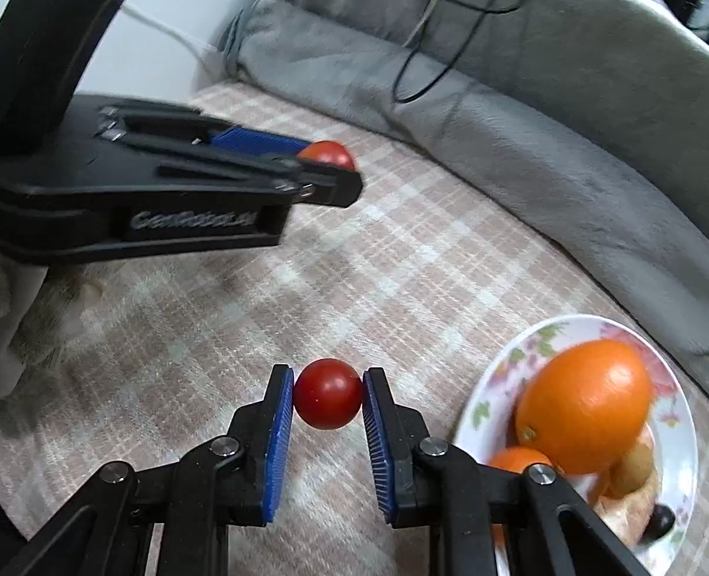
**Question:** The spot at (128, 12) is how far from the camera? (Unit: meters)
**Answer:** Around 0.228 metres.

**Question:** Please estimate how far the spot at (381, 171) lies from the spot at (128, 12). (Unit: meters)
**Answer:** It's about 0.305 metres.

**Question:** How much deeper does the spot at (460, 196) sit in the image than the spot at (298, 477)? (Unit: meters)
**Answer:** Approximately 0.117 metres.

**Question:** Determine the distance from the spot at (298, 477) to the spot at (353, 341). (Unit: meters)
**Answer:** Roughly 0.079 metres in a straight line.

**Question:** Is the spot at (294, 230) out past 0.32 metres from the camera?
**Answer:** no

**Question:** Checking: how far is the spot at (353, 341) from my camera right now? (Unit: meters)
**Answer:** Maybe 0.197 metres.

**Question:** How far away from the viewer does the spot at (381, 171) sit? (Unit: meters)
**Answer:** Roughly 0.276 metres.

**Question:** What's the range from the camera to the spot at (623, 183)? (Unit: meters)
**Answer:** 0.204 metres, roughly.

